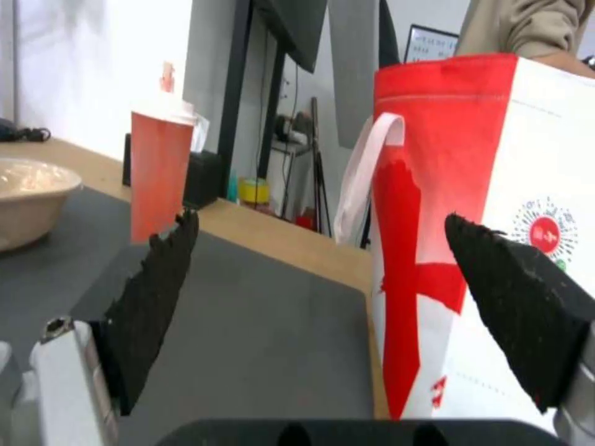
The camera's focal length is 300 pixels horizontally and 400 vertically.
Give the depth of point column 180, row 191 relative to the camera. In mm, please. 431
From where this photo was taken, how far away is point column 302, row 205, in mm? 2976
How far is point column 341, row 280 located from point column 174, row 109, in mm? 430
